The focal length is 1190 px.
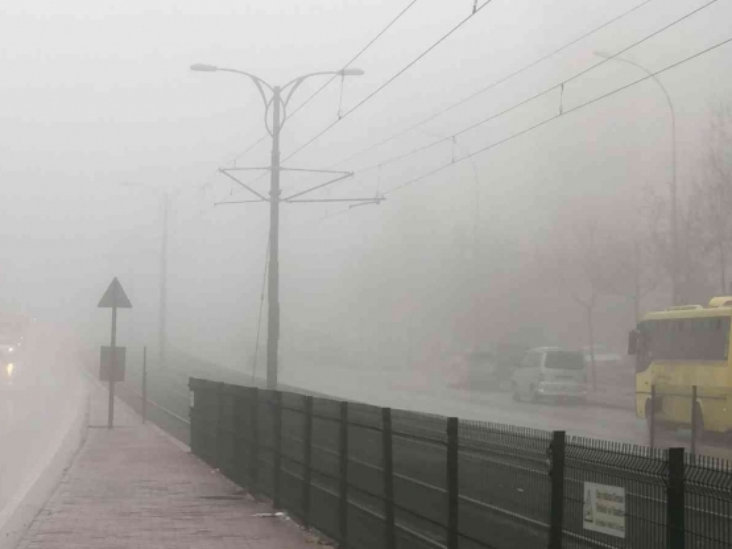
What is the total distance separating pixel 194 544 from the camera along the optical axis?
11383mm

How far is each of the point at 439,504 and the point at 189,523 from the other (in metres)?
5.13

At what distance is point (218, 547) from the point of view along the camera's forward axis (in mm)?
11257

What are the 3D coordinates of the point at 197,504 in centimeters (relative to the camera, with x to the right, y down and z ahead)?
(-203, 277, 1440)

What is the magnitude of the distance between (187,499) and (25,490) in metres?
2.99

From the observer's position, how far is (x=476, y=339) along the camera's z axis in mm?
58708

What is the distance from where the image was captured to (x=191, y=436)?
70.3 feet

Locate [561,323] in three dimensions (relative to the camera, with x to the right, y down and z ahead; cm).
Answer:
(1185, 301, 7179)

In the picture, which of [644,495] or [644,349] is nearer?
[644,495]

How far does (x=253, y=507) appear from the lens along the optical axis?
14163 mm

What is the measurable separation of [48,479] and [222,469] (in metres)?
2.55

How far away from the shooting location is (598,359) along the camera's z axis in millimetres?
57267

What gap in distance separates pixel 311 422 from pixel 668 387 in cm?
1644

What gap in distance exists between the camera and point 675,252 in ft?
115

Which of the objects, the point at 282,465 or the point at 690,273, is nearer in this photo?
the point at 282,465

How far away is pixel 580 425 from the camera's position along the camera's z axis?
3113cm

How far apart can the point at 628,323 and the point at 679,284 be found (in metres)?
24.8

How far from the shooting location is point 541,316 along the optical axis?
7152 cm

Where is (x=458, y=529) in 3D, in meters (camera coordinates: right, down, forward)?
(0.63, 1.73, 8.03)

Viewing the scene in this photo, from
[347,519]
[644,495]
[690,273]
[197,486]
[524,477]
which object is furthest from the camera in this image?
[690,273]

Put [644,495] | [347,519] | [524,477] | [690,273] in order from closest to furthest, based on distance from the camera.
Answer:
1. [644,495]
2. [524,477]
3. [347,519]
4. [690,273]

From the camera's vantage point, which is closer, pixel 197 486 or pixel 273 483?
pixel 273 483

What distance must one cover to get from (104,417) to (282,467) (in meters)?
19.6
